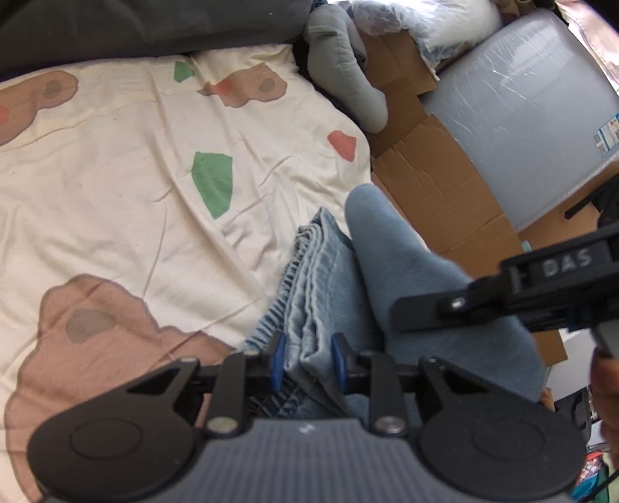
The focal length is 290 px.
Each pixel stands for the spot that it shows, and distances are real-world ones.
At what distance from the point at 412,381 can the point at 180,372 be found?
78mm

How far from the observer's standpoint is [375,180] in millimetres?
675

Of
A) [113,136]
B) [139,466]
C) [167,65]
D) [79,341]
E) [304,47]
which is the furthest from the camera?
[304,47]

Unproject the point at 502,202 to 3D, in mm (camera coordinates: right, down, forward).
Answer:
(496, -176, 582)

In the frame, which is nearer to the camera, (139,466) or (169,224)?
(139,466)

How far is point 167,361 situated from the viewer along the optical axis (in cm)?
15.9

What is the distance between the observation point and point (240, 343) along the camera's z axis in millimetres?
201

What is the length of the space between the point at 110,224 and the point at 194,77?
307mm

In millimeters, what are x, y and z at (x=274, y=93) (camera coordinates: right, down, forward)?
(-54, -285, 389)

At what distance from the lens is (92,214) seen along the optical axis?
0.159m

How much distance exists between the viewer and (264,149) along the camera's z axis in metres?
0.338

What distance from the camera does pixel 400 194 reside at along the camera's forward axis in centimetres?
70.0

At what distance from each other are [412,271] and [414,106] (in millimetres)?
617

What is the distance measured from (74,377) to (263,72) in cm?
48.2

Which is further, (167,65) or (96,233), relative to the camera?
(167,65)

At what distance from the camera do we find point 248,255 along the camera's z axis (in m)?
0.246

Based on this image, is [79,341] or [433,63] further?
[433,63]

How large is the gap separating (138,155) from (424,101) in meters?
0.682

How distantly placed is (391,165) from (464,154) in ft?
0.651

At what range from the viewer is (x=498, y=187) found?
0.575m

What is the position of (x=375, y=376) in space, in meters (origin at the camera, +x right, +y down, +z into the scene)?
(0.021, 0.033, 0.083)

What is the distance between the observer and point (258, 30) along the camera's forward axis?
0.339 metres

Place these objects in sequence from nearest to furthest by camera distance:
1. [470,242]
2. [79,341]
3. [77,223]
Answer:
[79,341] < [77,223] < [470,242]
